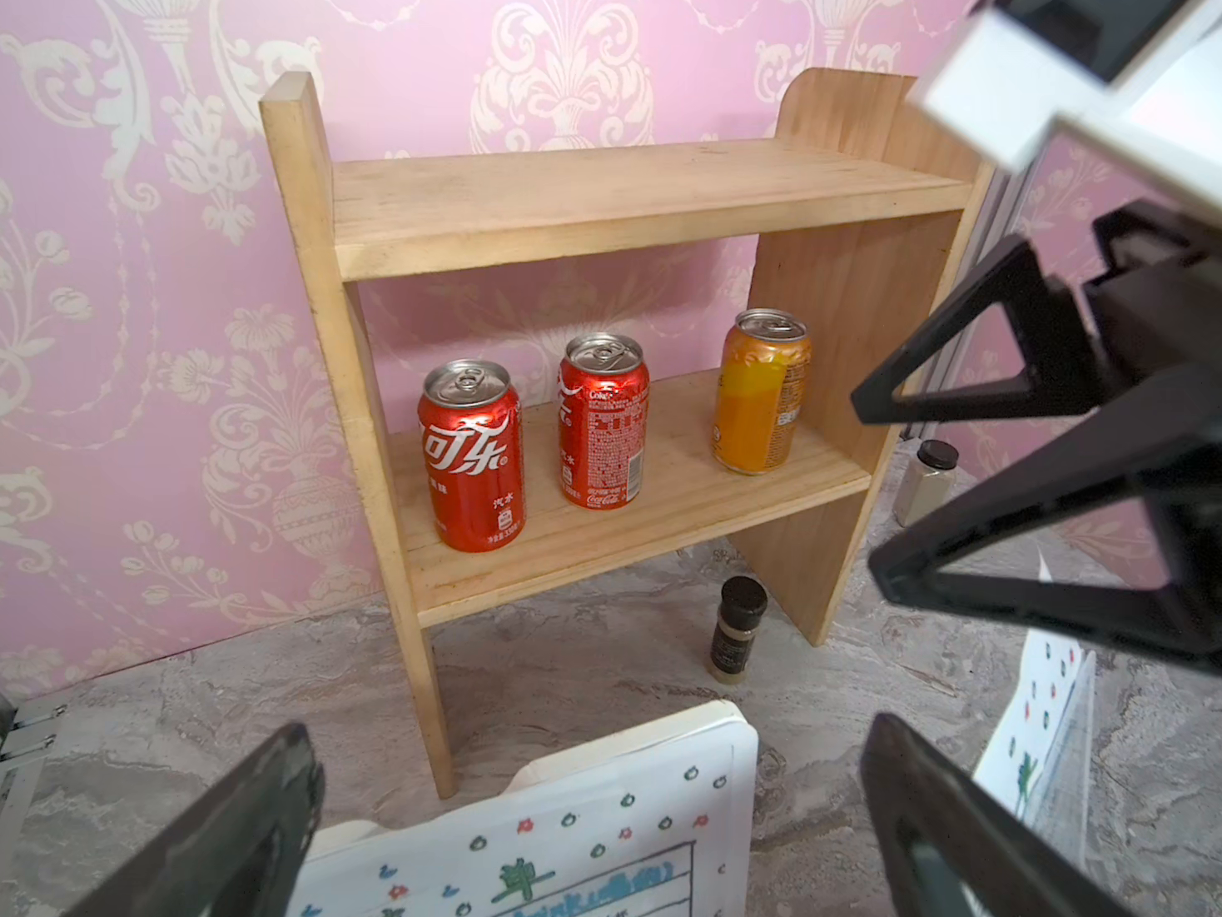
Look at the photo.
If a hand at the photo's centre retreats from the rack near 861,193, does it go right or left?
(1) left (2) right

(1)

After spinning the image a half circle, would the rack near 861,193 lie right or left of centre?
(1) left (2) right

(1)

